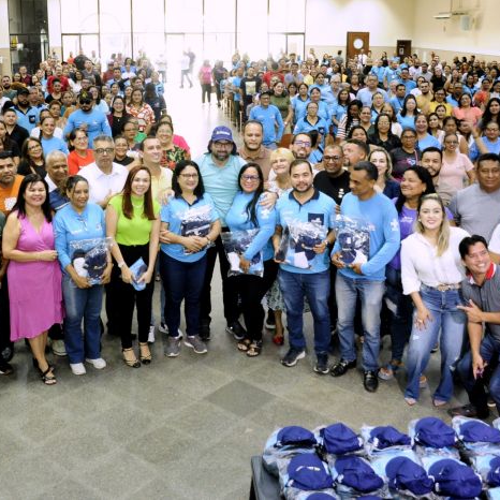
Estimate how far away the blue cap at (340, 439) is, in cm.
296.1
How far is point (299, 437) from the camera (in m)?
3.008
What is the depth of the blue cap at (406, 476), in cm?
268.9
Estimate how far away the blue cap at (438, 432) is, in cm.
303.5
